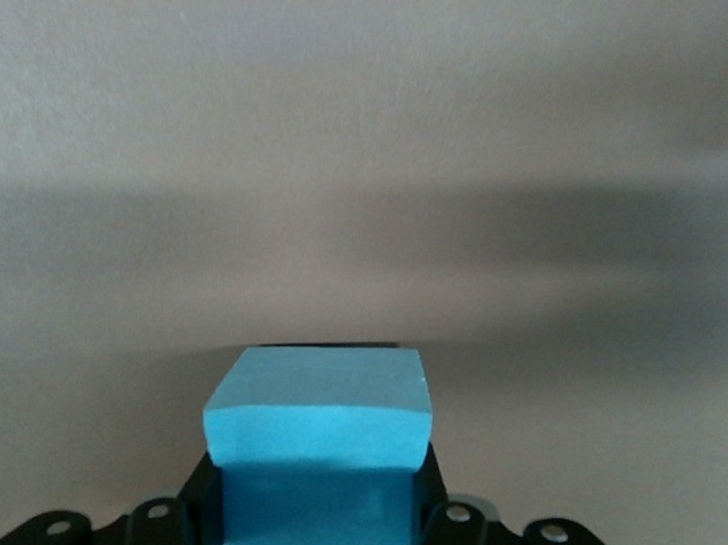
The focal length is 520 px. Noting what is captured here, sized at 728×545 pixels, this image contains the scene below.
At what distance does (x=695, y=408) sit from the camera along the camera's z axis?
22.1 centimetres

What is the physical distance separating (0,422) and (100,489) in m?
0.044

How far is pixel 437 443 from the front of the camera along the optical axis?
8.23 inches

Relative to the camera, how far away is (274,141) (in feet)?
0.577

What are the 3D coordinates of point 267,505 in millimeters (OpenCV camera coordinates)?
(-25, 60, 131)

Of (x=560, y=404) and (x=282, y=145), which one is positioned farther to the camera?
(x=560, y=404)

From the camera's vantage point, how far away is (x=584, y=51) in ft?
0.599

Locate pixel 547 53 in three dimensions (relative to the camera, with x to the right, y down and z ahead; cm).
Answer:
(6.3, -7.5, 18.1)

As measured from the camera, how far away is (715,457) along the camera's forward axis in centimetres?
22.8

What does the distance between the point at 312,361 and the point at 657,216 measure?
0.469 feet

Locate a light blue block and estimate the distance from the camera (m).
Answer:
(320, 422), 0.127 m

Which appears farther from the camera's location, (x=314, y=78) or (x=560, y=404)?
(x=560, y=404)

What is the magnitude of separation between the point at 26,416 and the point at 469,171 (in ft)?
0.603

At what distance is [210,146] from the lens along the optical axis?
0.174 m

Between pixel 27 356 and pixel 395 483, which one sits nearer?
pixel 395 483

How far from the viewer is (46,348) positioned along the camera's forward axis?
18.1 cm

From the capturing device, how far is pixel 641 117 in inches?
7.49

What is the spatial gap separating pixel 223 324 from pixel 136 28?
0.330 feet
